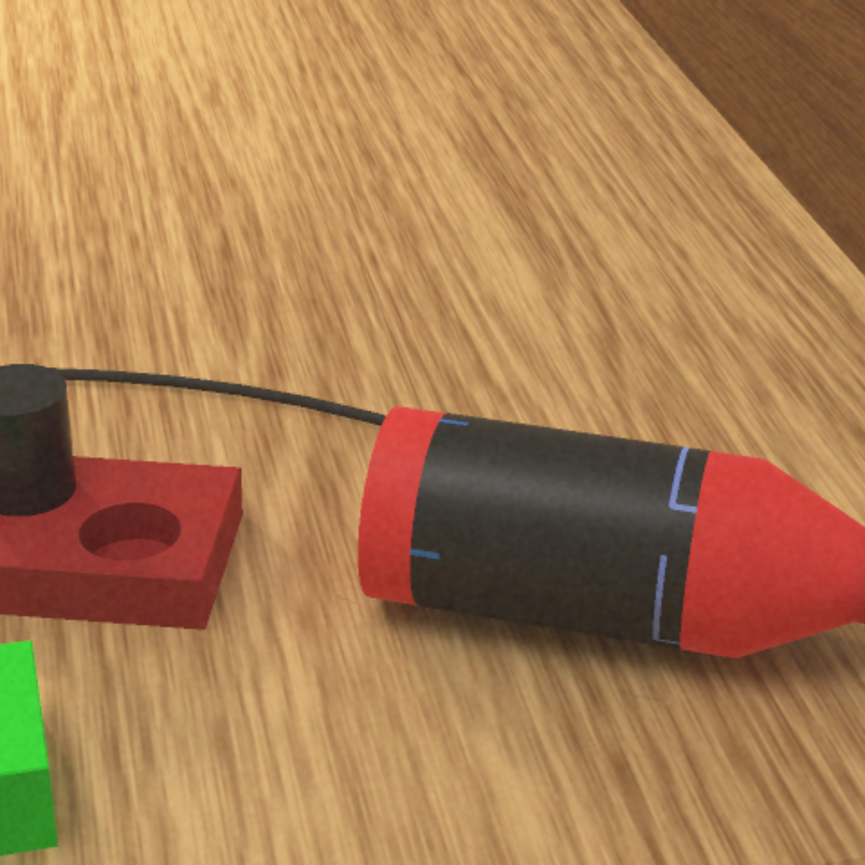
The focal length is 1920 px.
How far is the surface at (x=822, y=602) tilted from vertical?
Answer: 4 deg.
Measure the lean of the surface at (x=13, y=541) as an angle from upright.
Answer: 90 deg.
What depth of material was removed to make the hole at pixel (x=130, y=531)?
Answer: 0.013 meters.
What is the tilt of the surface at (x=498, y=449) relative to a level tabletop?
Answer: 12 deg.
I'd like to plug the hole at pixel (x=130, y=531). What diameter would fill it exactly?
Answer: 0.030 meters.
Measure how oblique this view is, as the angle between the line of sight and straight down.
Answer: 58 deg.
